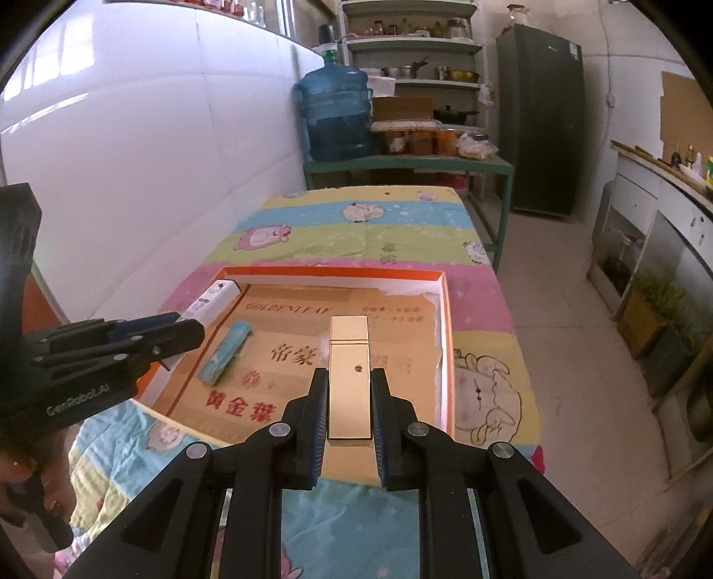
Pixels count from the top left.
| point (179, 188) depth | 39.2cm |
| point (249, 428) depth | 21.1cm |
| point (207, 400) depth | 23.5cm |
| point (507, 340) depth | 25.5cm |
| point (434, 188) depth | 62.8cm |
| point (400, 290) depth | 32.2cm |
